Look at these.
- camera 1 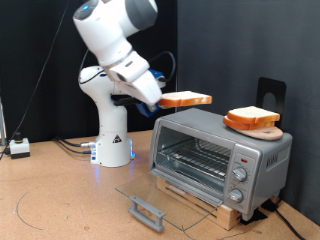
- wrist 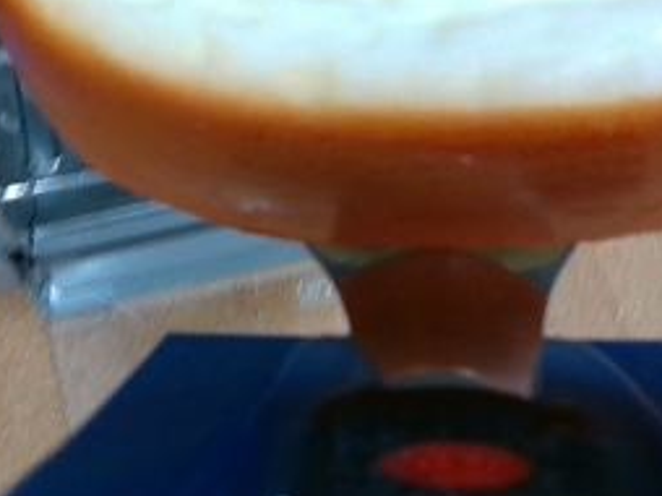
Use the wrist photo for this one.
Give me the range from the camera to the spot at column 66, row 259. That's 0.359m.
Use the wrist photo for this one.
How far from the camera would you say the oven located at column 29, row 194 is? Depth: 0.311m.
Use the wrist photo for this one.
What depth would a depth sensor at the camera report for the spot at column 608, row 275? 0.430m from the camera.
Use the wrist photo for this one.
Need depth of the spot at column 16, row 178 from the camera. 0.312m or so.
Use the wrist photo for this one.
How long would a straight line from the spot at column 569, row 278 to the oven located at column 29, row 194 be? ~0.275m
